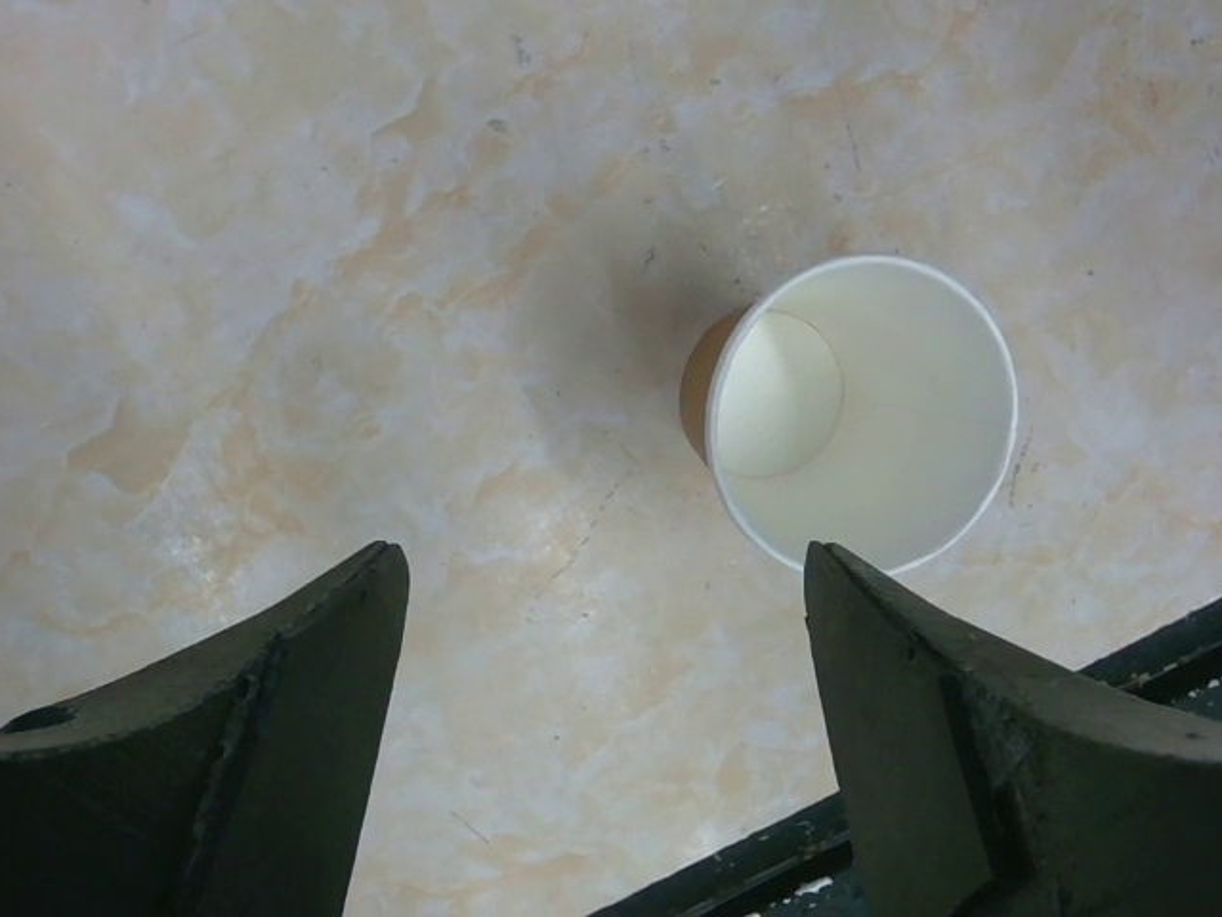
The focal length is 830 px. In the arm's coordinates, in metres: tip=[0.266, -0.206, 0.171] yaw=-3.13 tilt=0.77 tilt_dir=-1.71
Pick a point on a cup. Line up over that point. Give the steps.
Cup: pixel (850, 381)
Going straight down, the gripper lands at: (544, 464)
Gap right in the picture ≈ 0.112 m
Gap up in the picture ≈ 0.031 m
Picture right, in the arm's axes = (cos(yaw), sin(yaw)) = (cos(-3.13), sin(-3.13)) = (-1.000, -0.012)
Picture up, in the arm's axes = (-sin(yaw), cos(yaw)) = (0.012, -1.000)
Move = gap right · picture right + gap up · picture up = 0.112 · (-1.000, -0.012) + 0.031 · (0.012, -1.000) = (-0.112, -0.032) m
Goal = tip + move = (0.266, -0.206) + (-0.112, -0.032) = (0.154, -0.238) m
Distance to move = √((-0.112)² + (-0.032)²) = 0.116 m
Lined up before the move (within 0.02 m)? 0.116 ≥ 0.02, so no
